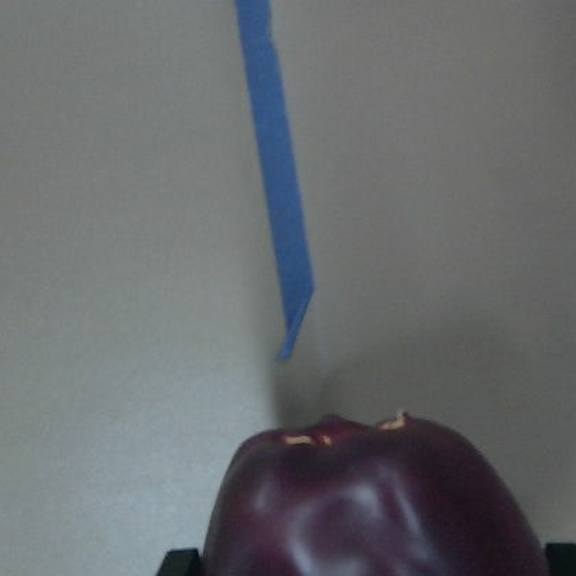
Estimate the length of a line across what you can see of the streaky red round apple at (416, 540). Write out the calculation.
Real span ≈ 7.9 cm
Edge pixels: (206, 540), (537, 540)
Span in the image = 537 − 206 = 331 px
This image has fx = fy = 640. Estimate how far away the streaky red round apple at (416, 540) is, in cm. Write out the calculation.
Depth = focal length × real span ÷ span in the image = 640 × 7.9 ÷ 331 = 15.3 cm
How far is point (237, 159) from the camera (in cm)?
18.3
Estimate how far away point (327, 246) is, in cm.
18.3
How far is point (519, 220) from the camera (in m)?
0.178
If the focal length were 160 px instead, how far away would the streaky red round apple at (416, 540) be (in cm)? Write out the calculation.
Depth = focal length × real span ÷ span in the image = 160 × 7.9 ÷ 331 = 3.8 cm
